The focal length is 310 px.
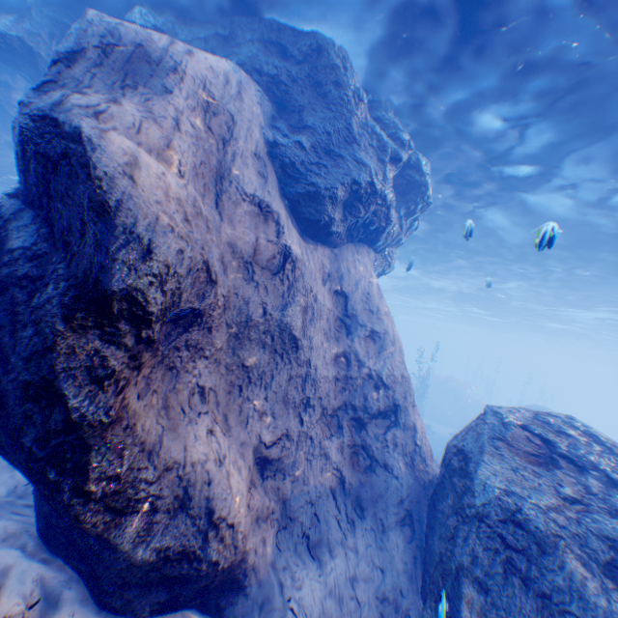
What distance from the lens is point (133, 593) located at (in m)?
3.10

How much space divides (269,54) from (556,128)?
7.57 metres

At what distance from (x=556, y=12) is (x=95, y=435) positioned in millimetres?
9497

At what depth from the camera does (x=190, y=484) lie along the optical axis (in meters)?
3.42

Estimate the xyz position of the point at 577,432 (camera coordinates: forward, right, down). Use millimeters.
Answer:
(5922, 5154, 2359)

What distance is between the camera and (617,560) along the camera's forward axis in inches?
161

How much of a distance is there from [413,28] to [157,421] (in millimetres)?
8719

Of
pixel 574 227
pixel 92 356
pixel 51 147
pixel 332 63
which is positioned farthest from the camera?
pixel 574 227

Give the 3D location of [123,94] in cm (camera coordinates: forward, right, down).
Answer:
(389, -234, -271)

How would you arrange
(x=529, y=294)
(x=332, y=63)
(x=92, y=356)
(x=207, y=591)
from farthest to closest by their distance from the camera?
1. (x=529, y=294)
2. (x=332, y=63)
3. (x=207, y=591)
4. (x=92, y=356)

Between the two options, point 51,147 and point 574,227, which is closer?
point 51,147

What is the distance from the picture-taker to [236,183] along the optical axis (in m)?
5.32

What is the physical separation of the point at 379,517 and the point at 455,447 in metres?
2.03

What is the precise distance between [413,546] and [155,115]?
839cm

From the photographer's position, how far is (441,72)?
7383 mm

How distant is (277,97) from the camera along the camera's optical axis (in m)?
7.39

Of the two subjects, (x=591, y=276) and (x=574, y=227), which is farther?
(x=591, y=276)

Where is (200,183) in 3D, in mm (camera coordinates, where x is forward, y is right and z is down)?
(4328, -1522, -1752)

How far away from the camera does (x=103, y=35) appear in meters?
4.16

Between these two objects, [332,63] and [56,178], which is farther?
[332,63]

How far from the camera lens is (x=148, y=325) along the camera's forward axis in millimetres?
2840

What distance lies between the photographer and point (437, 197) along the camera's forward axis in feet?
43.0

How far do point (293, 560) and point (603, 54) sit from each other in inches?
425
